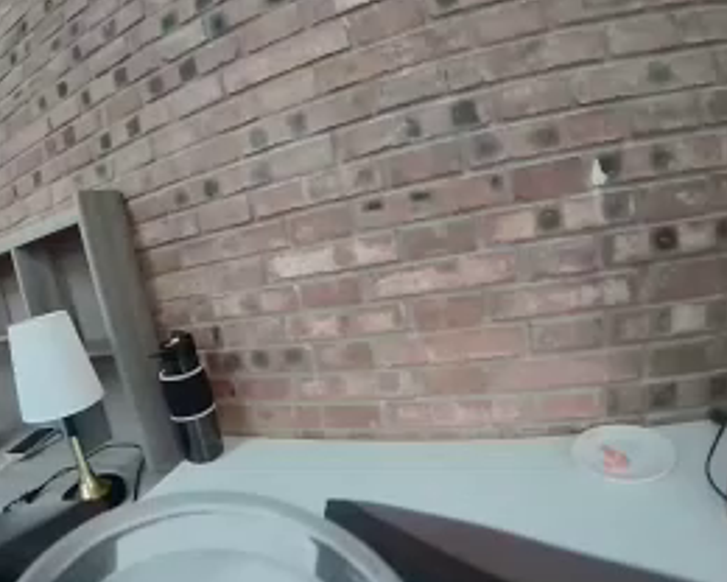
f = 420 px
the surface at column 303, row 334 or the surface at column 434, row 90 nearer camera: surface at column 434, row 90
closest between the surface at column 577, row 519 and the surface at column 510, row 29: surface at column 577, row 519
the surface at column 339, row 563 distance to camera (cm): 7.9
the surface at column 4, row 135 distance from viewpoint (cm): 83.9
direct distance the surface at column 4, row 135–the surface at column 303, row 334 (cm): 99.9
true distance the surface at column 339, row 563 to the surface at column 510, row 29 (cm): 72.6
the surface at column 160, row 474 observed depth (cm): 75.1
line length the surface at column 160, row 474 to the surface at column 577, row 519 (cm): 72.9
